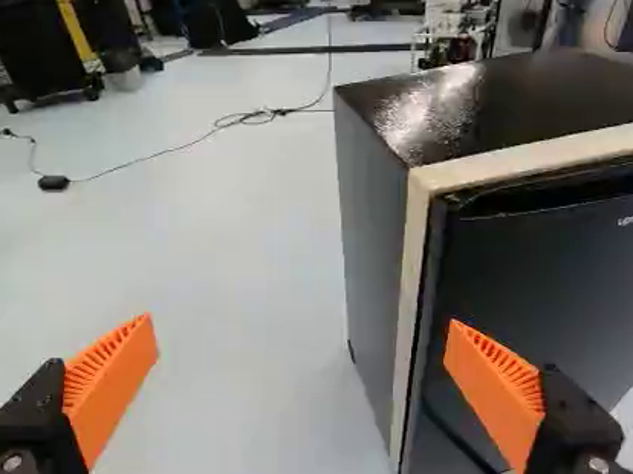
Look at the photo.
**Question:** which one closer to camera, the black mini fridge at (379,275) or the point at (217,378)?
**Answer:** the black mini fridge at (379,275)

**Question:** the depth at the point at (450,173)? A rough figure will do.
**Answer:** approximately 0.39 m

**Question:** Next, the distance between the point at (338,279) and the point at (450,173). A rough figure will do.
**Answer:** approximately 1.04 m

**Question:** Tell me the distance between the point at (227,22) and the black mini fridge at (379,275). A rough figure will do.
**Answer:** approximately 5.94 m

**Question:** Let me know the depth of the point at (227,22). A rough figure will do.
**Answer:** approximately 5.39 m

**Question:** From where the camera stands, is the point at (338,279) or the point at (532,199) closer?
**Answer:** the point at (532,199)

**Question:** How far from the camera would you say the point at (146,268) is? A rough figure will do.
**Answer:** approximately 1.56 m

